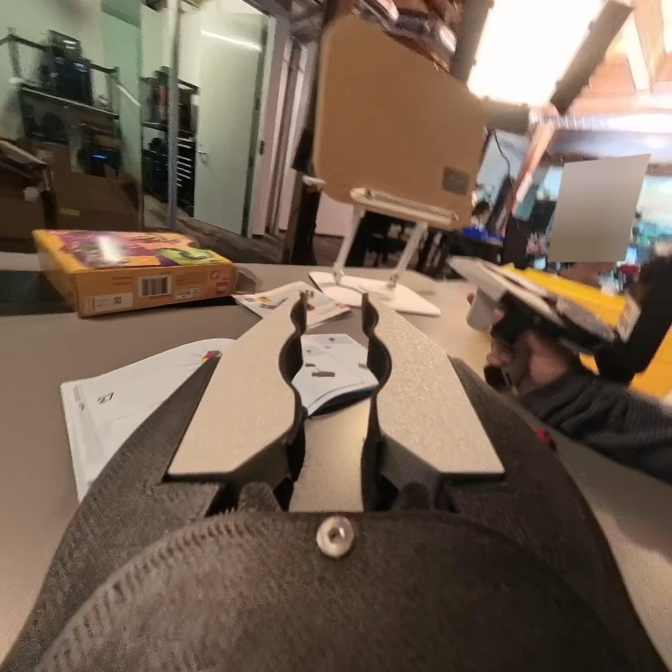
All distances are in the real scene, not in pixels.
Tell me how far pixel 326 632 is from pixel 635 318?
0.34 meters

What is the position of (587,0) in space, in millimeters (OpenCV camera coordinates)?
(491, -655, 574)

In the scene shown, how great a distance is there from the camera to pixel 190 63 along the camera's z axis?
3730mm

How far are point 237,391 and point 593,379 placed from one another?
331 millimetres

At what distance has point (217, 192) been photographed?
4155mm

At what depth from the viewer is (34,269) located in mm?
349

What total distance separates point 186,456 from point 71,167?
3938 mm

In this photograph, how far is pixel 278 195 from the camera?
4625 millimetres

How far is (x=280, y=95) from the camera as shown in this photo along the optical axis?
13.001 feet

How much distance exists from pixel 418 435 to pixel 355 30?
0.54 m

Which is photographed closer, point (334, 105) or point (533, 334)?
point (533, 334)

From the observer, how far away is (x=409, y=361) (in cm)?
9.3

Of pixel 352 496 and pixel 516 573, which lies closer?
pixel 516 573

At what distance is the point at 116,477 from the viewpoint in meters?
0.06

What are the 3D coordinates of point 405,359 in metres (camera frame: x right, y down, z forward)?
(0.021, 0.007, 0.094)

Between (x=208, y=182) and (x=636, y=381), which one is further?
(x=208, y=182)

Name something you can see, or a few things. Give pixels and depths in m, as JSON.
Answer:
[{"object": "open instruction booklet", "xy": [329, 373], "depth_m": 0.278}, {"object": "yellow lego box", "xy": [131, 270], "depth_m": 0.298}, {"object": "white parts bag", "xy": [131, 397], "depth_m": 0.205}, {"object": "grey table", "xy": [20, 417], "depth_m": 0.184}]

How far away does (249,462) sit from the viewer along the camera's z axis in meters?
0.07
